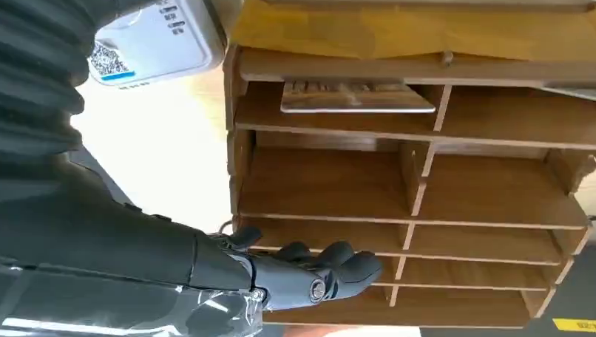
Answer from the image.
is the surface at (282, 316) behind the card seen at (358, 97) depth-wise
Return a boolean. It may not be in the frame, in which case answer "n/a".
=> true
What's the depth of the surface at (359, 130) in this frame (m)?
=> 0.158m
